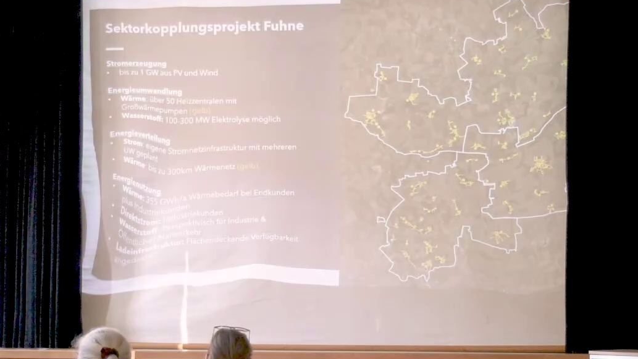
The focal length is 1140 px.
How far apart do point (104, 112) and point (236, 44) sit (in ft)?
3.16

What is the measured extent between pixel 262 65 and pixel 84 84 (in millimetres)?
1174

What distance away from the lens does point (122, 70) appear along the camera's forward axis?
7.27 metres

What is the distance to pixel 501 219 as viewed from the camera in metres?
6.95

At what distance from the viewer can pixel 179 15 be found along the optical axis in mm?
7263

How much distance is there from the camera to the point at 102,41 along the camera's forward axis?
288 inches

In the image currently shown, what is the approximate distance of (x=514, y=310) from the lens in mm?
6876

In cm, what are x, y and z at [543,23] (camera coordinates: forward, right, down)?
(701, 135, -94)

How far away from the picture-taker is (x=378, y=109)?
707 cm

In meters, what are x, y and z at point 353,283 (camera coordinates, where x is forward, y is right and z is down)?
(6.99, 0.21, 0.64)

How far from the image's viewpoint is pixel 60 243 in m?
7.10

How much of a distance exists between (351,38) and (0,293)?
108 inches

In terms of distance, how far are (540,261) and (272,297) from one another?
1.64 m

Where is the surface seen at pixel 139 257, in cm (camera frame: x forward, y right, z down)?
(718, -114, 50)

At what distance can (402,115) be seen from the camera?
7047 mm

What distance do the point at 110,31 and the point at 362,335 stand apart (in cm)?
253

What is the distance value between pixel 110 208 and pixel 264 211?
1004 millimetres

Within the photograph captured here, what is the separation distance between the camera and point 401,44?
7089mm
